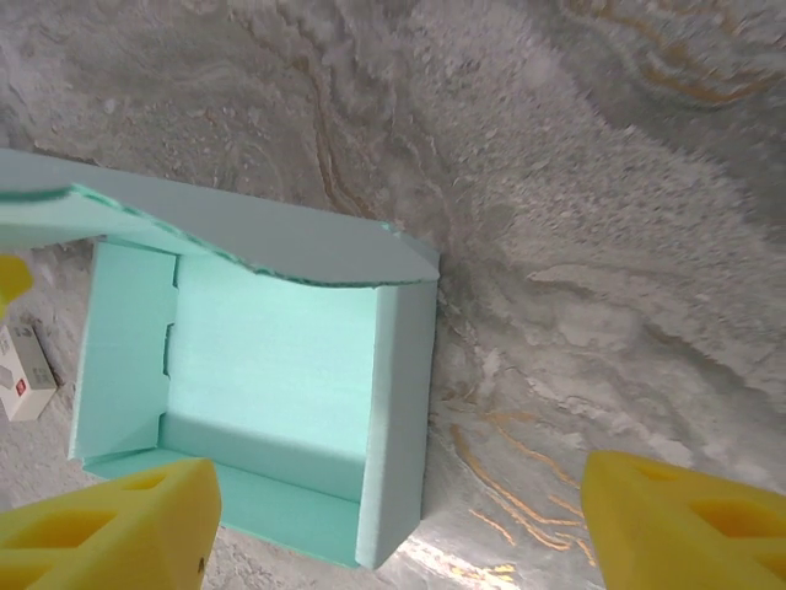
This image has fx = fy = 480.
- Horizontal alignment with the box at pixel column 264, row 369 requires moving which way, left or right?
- Left
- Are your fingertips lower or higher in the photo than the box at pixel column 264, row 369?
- Lower
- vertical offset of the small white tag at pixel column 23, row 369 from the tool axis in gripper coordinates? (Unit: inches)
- Down 3.6 in
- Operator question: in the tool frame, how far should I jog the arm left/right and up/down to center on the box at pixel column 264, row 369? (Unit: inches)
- Left 2.3 in; down 2.0 in
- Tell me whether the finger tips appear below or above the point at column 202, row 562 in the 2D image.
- Above
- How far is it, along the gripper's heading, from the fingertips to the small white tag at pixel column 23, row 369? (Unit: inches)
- 6.7 in
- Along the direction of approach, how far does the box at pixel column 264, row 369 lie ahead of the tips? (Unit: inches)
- 4.4 in
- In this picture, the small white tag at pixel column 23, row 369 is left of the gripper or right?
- Left
